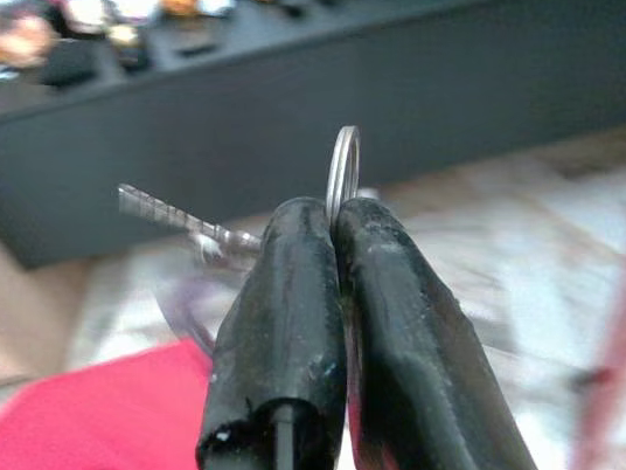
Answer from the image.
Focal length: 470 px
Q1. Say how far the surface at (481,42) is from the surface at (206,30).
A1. 19.9 in

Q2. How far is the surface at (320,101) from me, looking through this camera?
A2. 34.3 in

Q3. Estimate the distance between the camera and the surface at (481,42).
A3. 33.4 in

